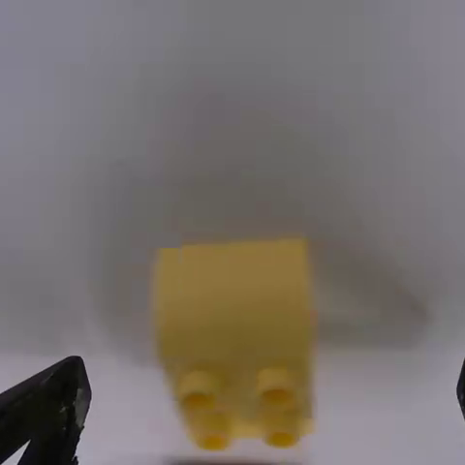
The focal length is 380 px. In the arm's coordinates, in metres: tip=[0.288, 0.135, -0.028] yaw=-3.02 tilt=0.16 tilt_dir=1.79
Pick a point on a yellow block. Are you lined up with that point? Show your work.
Yellow block: at (235, 322)
Spot straight below the gripper: (275, 376)
Error right in the image ≈ -0.007 m
Error up in the image ≈ 0.023 m
Image right, in the arm's axes = (cos(yaw), sin(yaw)) = (cos(-3.02), sin(-3.02)) = (-0.993, -0.121)
Image up, in the arm's axes = (-sin(yaw), cos(yaw)) = (0.121, -0.993)
Move = error right × image right + error up × image up = -0.007 × (-0.993, -0.121) + 0.023 × (0.121, -0.993) = (0.010, -0.022) m
New position = tip + move = (0.288, 0.135) + (0.010, -0.022) = (0.298, 0.113) m
Distance to move = √(0.010² + (-0.022)²) = 0.024 m
Lined up (within 0.02 m)? 0.024 ≥ 0.02, so no
